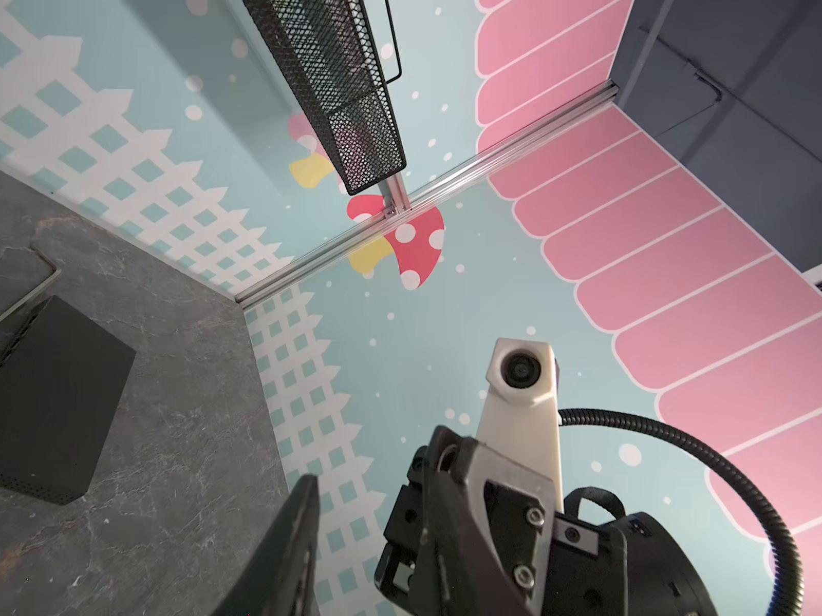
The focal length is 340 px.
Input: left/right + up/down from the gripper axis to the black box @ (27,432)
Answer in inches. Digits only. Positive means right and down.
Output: (-10.8, 5.0)
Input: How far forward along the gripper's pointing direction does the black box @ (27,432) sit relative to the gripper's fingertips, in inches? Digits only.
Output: 5.6
